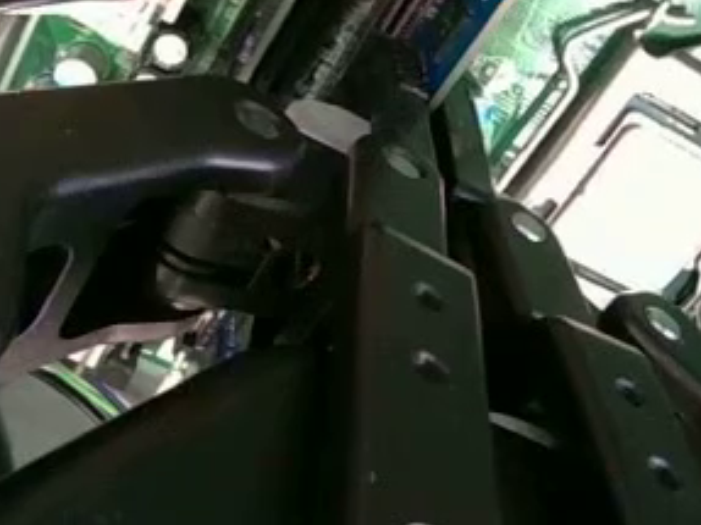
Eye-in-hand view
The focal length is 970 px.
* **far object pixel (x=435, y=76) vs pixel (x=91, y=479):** pixel (x=435, y=76)
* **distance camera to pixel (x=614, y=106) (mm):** 178
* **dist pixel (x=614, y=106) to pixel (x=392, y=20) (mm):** 44
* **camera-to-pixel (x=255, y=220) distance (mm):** 113
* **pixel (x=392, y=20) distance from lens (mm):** 169
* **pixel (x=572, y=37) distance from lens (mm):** 174
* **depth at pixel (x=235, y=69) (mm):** 166
